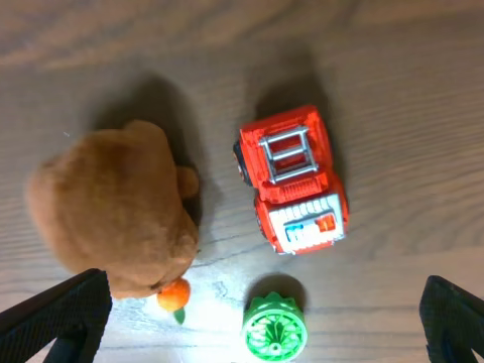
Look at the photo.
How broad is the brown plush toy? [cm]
The real-world width of the brown plush toy is close to 9.6 centimetres.
